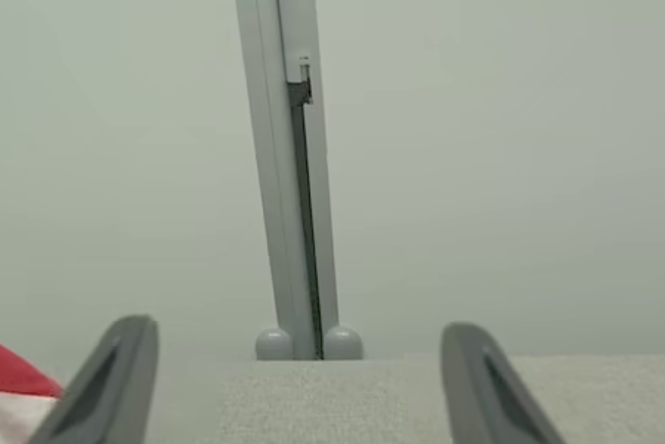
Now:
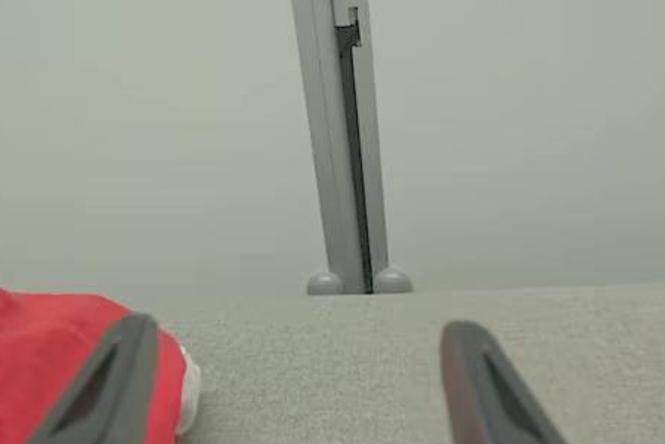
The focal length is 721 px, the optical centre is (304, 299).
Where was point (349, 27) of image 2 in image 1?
[301, 84]
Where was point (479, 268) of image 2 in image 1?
[429, 327]
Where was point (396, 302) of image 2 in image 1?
[344, 367]
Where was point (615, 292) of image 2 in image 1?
[560, 366]
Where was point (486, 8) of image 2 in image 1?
[438, 69]
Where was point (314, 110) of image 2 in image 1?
[263, 163]
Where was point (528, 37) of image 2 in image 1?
[478, 100]
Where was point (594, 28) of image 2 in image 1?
[544, 93]
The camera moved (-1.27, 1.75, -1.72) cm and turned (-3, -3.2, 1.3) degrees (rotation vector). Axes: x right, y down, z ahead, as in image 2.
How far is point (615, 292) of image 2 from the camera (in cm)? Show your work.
In image 1: (560, 366)
Lens distortion: small
With the camera's turn undone = (560, 366) rotated by (3, 3.2, -1.3) degrees = (606, 323)
Disparity in y = 323 - 292 = 31 px
Pixels from centre = 323 - 299 = 24 px
Depth = (focal length * move down - pixels from centre * move ahead) / disparity = (721 * 1.75 - 24 * (-1.72)) / 31 = (1261.75 - (-41.28)) / 31 = 1303.03 / 31 = 42.0 cm
